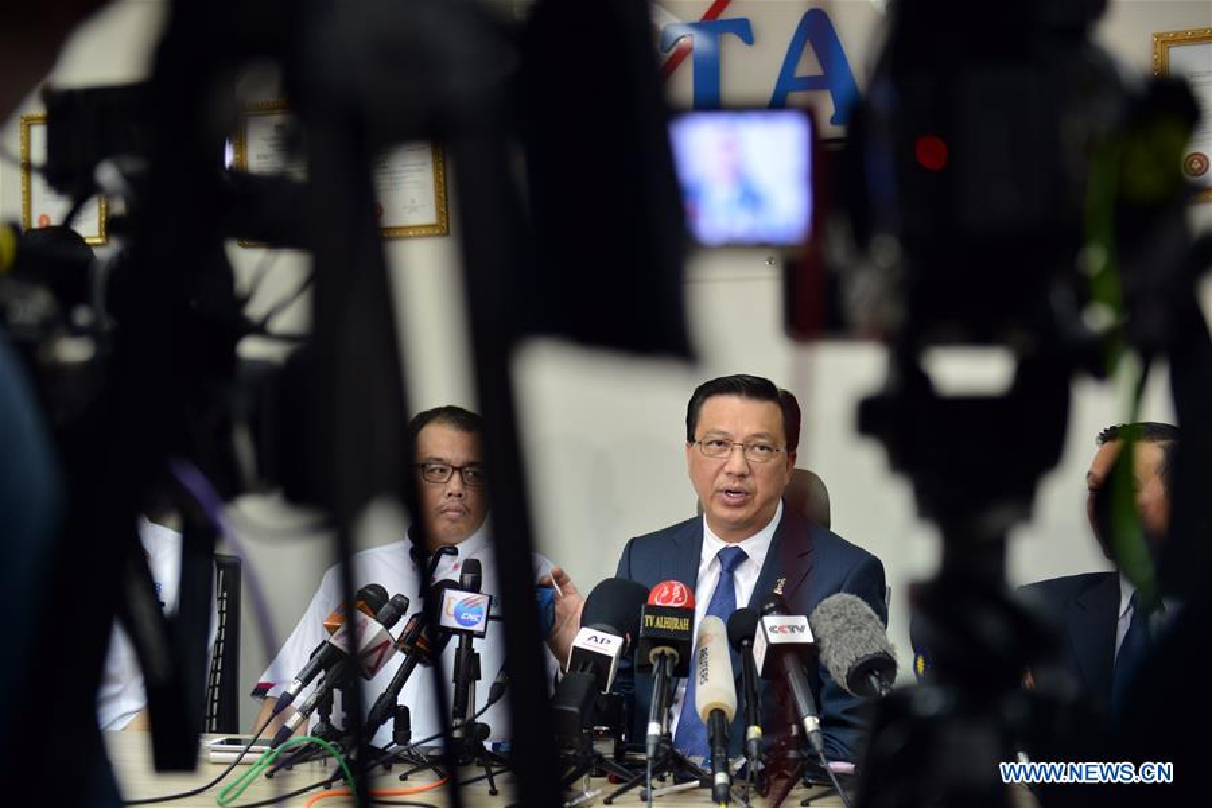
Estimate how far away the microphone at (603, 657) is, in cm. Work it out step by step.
Edges: (619, 577), (566, 741)
Actual size across the line of sight ~ 23.4 cm
Size in pixels = sqrt((619 - 566)**2 + (741 - 577)**2) = 172 px
Focal length ~ 1130 px
Distance from the camera = focal length * actual size / size in pixels = 1130 * 23.4 / 172 = 153.7 cm
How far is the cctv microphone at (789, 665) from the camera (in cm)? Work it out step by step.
Edges: (779, 581), (792, 735)
Actual size across the line of sight ~ 19.6 cm
Size in pixels = sqrt((792 - 779)**2 + (735 - 581)**2) = 155 px
Distance from the camera = focal length * actual size / size in pixels = 1130 * 19.6 / 155 = 142.9 cm
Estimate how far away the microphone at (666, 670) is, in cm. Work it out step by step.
Edges: (670, 580), (653, 759)
Actual size across the line of sight ~ 23.9 cm
Size in pixels = sqrt((670 - 653)**2 + (759 - 580)**2) = 180 px
Distance from the camera = focal length * actual size / size in pixels = 1130 * 23.9 / 180 = 150.0 cm
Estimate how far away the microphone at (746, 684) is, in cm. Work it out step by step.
Edges: (741, 608), (746, 761)
Actual size across the line of sight ~ 19.9 cm
Size in pixels = sqrt((746 - 741)**2 + (761 - 608)**2) = 153 px
Distance from the camera = focal length * actual size / size in pixels = 1130 * 19.9 / 153 = 147.0 cm
